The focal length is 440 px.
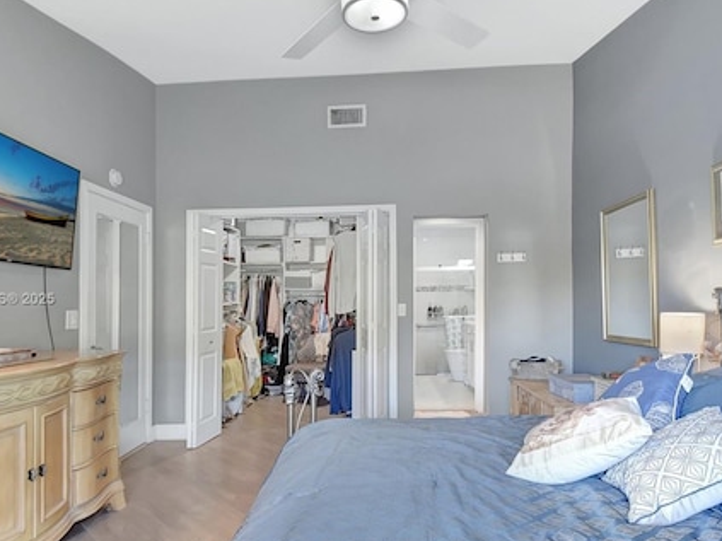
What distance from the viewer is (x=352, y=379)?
408cm

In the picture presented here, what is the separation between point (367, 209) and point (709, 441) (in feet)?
9.53

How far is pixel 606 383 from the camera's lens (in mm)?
2344

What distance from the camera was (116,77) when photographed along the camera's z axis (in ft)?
11.5

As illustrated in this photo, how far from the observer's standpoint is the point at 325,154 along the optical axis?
12.4ft

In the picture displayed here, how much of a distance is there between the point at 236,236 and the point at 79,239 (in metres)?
2.13

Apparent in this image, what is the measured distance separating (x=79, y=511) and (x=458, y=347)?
532 cm

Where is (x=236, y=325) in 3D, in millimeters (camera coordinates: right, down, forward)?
(-1359, 624, 4936)

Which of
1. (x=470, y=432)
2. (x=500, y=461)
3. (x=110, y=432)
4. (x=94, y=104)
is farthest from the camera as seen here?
(x=94, y=104)

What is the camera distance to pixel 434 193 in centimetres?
366

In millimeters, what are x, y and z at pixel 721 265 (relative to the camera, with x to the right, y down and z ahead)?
(1700, -19, 2001)

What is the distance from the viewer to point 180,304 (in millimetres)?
3838

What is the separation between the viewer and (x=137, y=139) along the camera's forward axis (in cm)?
372

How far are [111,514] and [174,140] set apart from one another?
2.87 meters

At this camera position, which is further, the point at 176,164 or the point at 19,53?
the point at 176,164

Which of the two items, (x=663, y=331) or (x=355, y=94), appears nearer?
(x=663, y=331)

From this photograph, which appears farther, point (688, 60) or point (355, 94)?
point (355, 94)

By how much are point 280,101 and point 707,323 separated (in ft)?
11.1

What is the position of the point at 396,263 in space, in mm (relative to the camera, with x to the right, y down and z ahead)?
(309, -43, 3638)

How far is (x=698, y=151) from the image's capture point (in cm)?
219

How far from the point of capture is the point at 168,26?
10.1ft

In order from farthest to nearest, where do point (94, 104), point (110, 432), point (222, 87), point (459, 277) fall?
point (459, 277) → point (222, 87) → point (94, 104) → point (110, 432)

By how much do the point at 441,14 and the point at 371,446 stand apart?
76.7 inches
